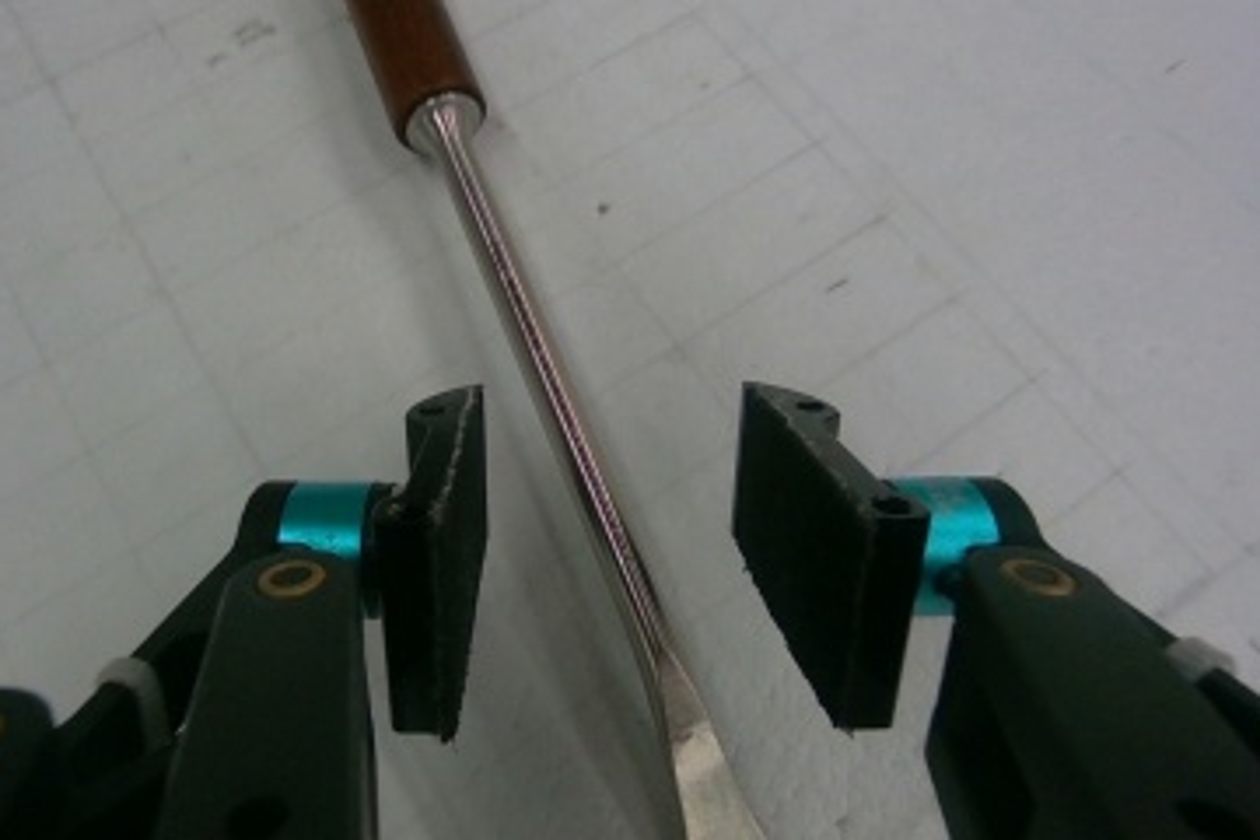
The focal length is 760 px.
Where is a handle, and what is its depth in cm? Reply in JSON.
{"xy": [397, 54], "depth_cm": 13.7}
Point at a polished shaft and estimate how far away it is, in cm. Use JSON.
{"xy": [446, 120], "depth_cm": 13.7}
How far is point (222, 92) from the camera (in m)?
0.152
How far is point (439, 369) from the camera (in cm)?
13.3
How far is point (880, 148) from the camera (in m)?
0.146
